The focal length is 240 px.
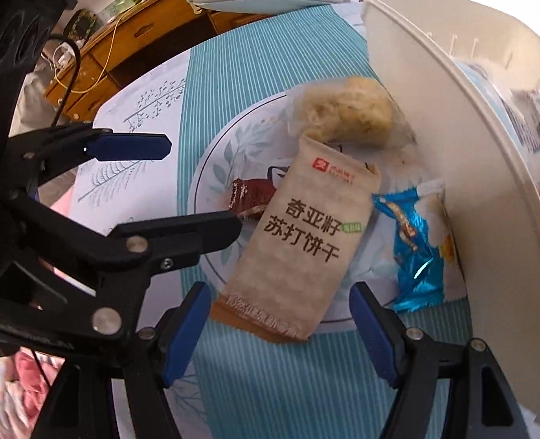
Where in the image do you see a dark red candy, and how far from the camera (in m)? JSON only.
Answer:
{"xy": [248, 196], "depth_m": 0.165}

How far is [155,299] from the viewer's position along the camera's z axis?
173 millimetres

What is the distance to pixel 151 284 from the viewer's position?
0.586ft

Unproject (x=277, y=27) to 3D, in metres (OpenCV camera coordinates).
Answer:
(0.008, -0.276, 0.265)

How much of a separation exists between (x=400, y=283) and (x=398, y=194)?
0.055 metres

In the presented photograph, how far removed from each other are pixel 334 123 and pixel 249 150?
0.074 meters

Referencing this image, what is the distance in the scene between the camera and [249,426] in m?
0.122

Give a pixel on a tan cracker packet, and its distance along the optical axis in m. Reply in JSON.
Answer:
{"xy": [307, 242], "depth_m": 0.137}

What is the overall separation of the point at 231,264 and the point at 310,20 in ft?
1.131

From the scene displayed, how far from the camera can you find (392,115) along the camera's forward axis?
0.143 m

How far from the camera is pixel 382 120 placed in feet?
0.468

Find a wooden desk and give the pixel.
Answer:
(153, 29)

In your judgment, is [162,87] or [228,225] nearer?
[228,225]

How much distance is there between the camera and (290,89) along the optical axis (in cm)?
20.3

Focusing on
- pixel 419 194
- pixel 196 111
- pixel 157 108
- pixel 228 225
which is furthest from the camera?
pixel 157 108

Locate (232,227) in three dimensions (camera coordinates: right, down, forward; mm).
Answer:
(-17, 4, 106)

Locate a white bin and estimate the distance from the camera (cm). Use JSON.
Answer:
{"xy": [476, 170], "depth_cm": 8.3}

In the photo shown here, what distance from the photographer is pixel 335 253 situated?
5.31 inches

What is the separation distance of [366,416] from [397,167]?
176mm

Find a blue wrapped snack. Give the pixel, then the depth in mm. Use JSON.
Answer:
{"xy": [416, 249], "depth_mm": 119}

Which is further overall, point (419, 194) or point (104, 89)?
point (104, 89)

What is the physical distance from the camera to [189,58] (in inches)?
11.52
